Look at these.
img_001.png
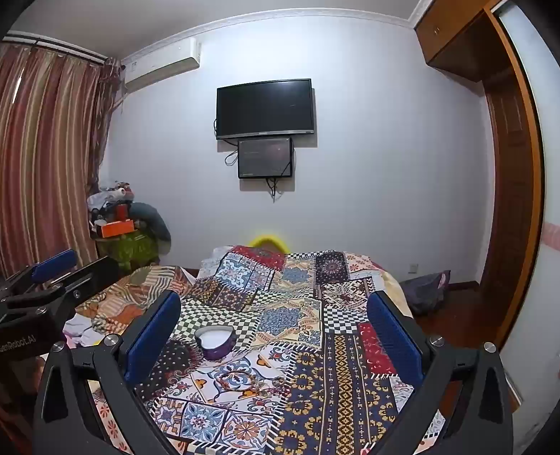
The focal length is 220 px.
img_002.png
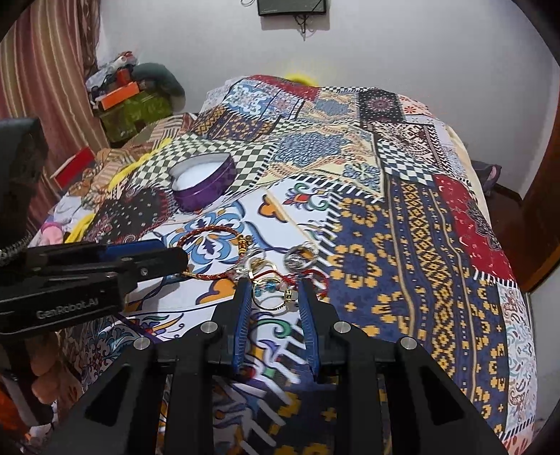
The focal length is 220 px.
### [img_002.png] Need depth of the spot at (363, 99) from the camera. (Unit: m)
0.62

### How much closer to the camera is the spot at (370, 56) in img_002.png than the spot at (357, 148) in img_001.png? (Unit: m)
0.54

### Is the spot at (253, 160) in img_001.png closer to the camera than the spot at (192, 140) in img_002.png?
no

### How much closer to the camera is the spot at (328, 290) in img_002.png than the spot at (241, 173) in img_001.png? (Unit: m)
1.41

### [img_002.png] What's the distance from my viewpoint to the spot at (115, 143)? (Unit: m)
1.32

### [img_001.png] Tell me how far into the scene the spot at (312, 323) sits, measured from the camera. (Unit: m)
0.50

